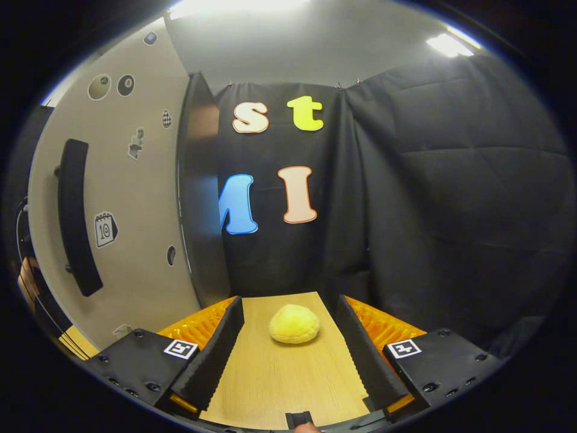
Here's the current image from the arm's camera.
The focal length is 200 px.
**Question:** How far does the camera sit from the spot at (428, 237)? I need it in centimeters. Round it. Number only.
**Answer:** 62

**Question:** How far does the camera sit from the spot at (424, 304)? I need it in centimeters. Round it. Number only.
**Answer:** 60

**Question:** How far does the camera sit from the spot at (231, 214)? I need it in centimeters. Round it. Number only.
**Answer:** 83

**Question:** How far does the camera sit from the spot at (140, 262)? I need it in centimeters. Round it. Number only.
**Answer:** 21

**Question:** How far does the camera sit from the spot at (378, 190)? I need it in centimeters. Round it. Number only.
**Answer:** 82

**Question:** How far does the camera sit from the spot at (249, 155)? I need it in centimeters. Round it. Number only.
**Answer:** 87

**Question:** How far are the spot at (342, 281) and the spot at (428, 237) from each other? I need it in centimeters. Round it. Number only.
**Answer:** 50

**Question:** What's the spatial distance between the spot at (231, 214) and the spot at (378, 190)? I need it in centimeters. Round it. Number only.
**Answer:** 69

